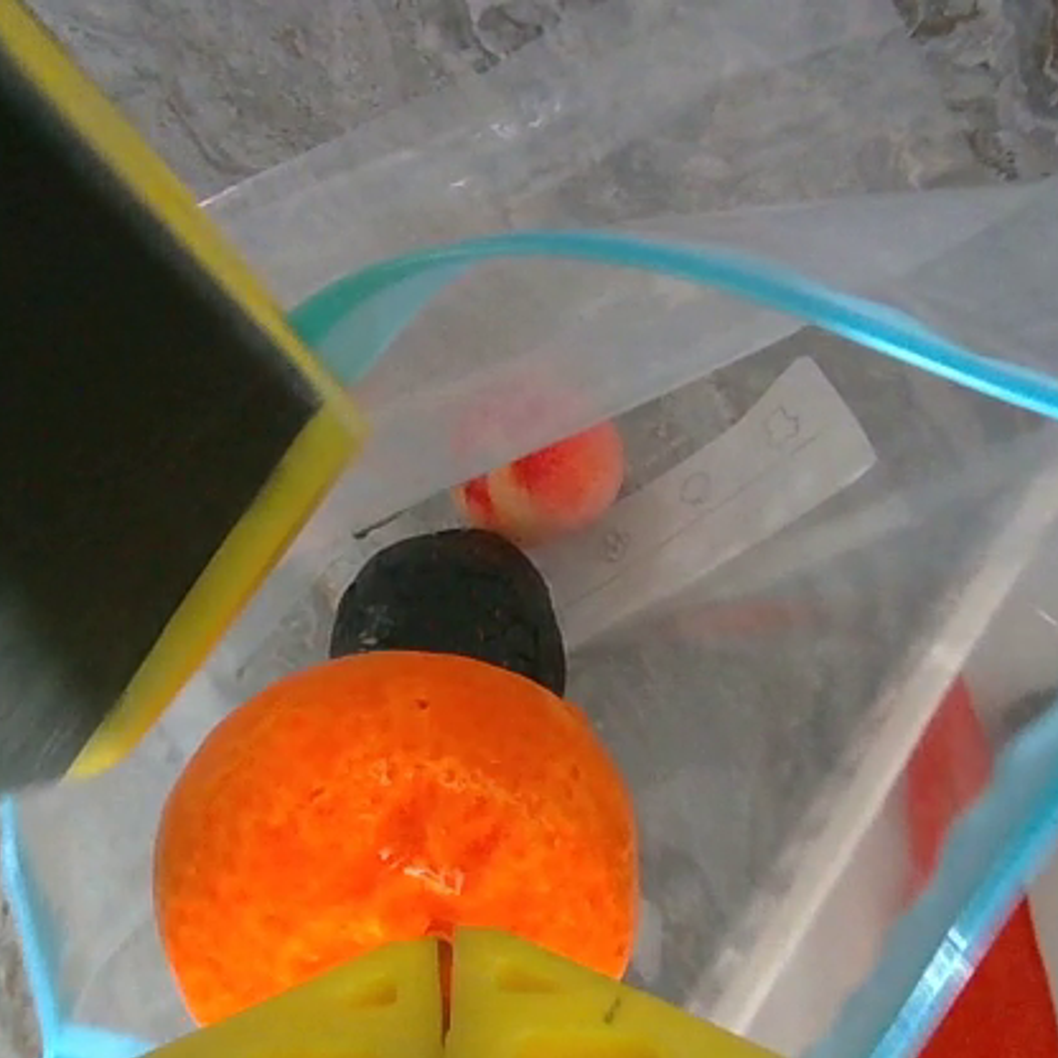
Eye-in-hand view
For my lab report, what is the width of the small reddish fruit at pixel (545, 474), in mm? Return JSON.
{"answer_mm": 21}
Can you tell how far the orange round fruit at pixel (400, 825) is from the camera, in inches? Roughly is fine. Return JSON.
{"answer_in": 4}
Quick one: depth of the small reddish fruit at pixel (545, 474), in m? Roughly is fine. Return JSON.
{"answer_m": 0.25}
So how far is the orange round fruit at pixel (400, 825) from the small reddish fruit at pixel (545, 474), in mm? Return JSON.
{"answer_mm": 154}
